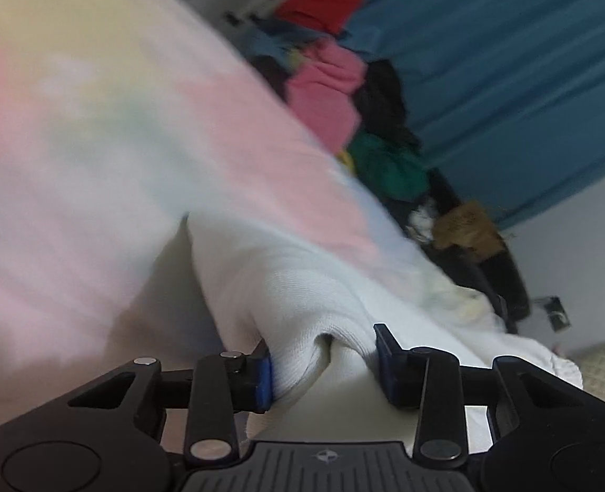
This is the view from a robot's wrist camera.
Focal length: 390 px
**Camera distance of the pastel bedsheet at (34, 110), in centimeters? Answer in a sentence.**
From where the picture was taken, the pastel bedsheet at (34, 110) is about 27.6 cm away.

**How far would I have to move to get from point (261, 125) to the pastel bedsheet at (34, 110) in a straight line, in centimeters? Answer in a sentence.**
The distance separating point (261, 125) and the pastel bedsheet at (34, 110) is roughly 35.6 cm.

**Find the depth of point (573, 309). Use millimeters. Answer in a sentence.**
The distance from the camera to point (573, 309) is 1602 mm.

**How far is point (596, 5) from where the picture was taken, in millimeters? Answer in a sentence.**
The z-distance from the camera to point (596, 5) is 1197 mm.

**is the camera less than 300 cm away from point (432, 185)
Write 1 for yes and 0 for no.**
1

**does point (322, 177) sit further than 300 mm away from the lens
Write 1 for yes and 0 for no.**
1

